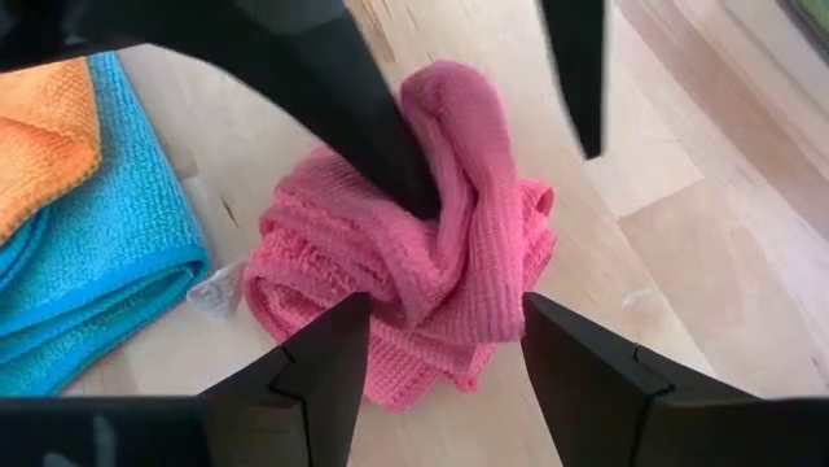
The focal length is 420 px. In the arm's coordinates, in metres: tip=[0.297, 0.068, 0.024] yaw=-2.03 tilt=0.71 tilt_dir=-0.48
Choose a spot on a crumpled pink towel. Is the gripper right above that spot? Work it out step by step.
Crumpled pink towel: at (415, 271)
Where the gripper would land: (451, 307)
Error right in the image ≈ -0.010 m
Error up in the image ≈ 0.005 m
Image right, in the arm's axes = (cos(yaw), sin(yaw)) = (cos(-2.03), sin(-2.03)) = (-0.443, -0.896)
Image up, in the arm's axes = (-sin(yaw), cos(yaw)) = (0.896, -0.443)
Move = error right × image right + error up × image up = -0.010 × (-0.443, -0.896) + 0.005 × (0.896, -0.443) = (0.009, 0.007) m
Target = tip + move = (0.297, 0.068) + (0.009, 0.007) = (0.306, 0.075) m
Distance to move = √(0.009² + 0.007²) = 0.011 m
Lined up (within 0.02 m)? 0.011 < 0.02, so yes
